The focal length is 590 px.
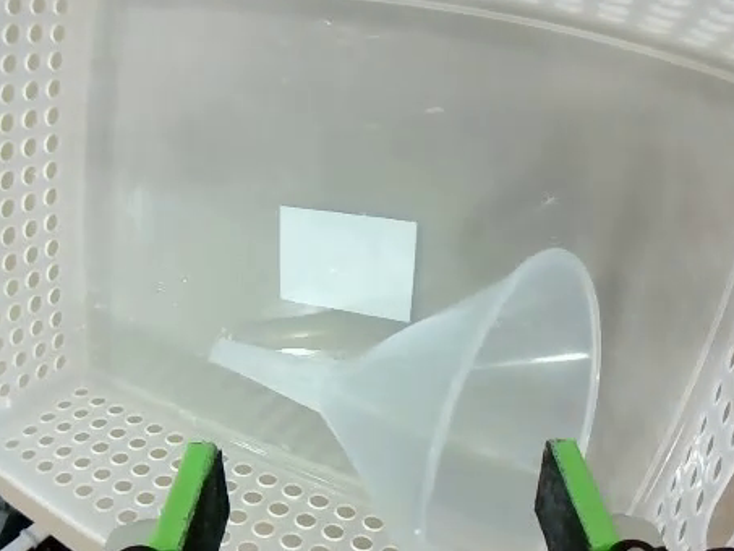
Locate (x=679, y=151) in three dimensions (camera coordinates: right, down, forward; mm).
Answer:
(94, -38, 157)

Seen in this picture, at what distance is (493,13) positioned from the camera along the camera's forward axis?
0.165 m

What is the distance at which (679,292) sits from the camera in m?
0.169

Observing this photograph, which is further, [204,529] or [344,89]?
[344,89]

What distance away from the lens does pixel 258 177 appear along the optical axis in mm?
213

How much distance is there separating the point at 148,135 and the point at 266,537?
166 millimetres

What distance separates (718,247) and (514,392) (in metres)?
0.084

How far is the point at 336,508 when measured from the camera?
224 mm

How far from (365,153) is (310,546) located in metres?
0.144

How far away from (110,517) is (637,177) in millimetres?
222

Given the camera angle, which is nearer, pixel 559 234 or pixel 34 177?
pixel 559 234

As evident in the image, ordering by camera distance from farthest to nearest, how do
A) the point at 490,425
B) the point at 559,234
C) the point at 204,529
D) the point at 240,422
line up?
1. the point at 240,422
2. the point at 490,425
3. the point at 559,234
4. the point at 204,529

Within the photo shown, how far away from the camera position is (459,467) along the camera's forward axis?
20.8cm

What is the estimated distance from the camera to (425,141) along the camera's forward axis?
0.611 ft

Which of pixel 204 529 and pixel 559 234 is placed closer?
pixel 204 529

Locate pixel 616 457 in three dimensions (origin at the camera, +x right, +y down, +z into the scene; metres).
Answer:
(0.090, 0.065, 0.192)

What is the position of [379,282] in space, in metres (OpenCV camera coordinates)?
(0.005, 0.003, 0.206)

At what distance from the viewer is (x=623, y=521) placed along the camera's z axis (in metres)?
0.101

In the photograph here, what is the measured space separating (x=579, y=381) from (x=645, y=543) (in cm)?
9.4

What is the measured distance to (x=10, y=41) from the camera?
18.2 centimetres

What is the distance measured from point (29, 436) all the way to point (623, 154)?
261 millimetres

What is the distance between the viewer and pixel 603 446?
193 mm

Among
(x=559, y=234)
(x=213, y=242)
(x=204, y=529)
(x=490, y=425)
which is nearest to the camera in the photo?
(x=204, y=529)
